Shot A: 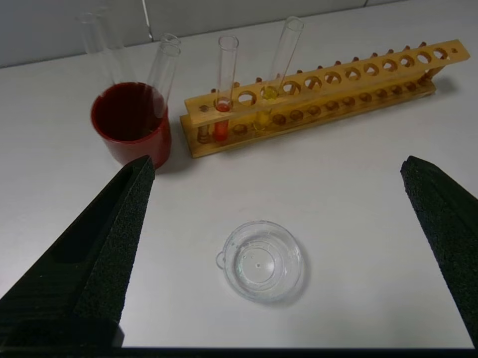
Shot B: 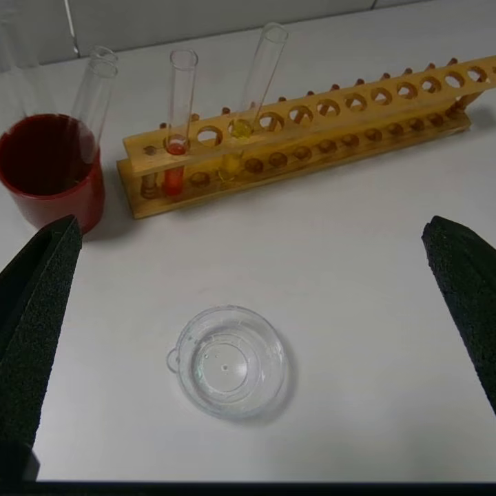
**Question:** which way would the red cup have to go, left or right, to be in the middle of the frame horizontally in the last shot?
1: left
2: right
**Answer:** 2

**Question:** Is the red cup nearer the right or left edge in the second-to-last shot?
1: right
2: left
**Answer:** 2

